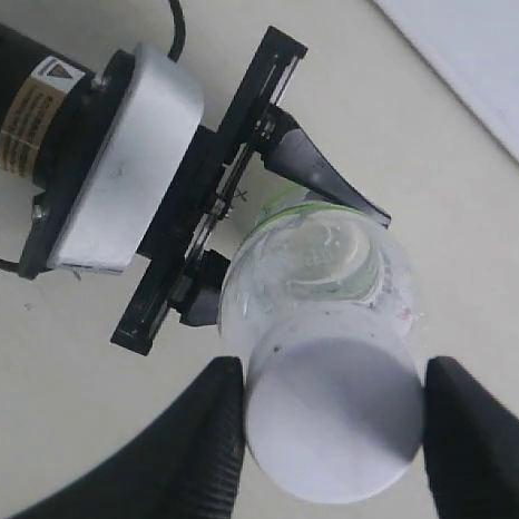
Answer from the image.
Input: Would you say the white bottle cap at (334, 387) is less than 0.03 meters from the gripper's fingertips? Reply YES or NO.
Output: YES.
